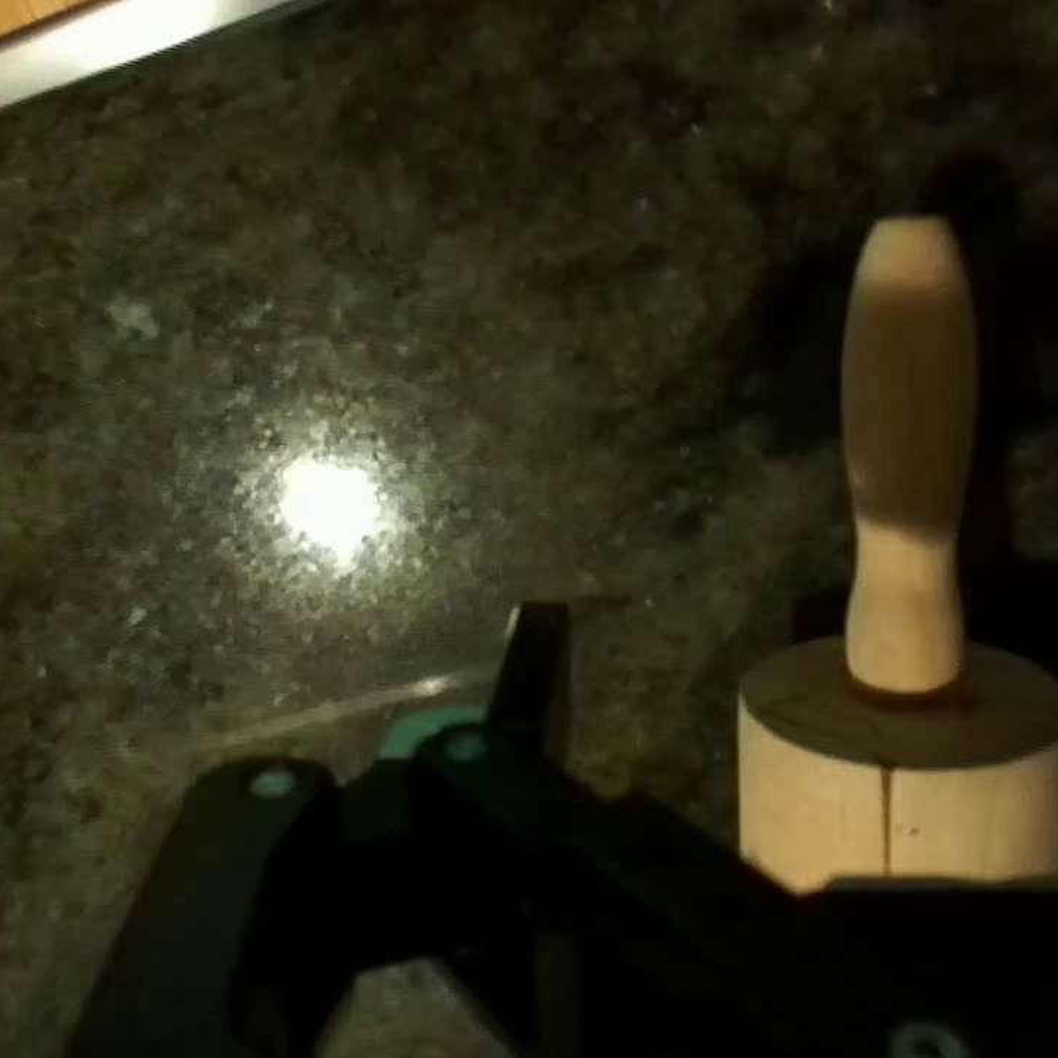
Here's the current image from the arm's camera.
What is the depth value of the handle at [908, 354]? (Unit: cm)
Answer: 19.3 cm
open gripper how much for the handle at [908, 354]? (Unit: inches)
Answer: 0.9 in
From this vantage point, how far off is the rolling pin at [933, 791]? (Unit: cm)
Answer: 17.8 cm
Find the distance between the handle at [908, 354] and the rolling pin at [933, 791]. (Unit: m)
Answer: 0.076 m
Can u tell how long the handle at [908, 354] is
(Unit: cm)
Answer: 8.7 cm
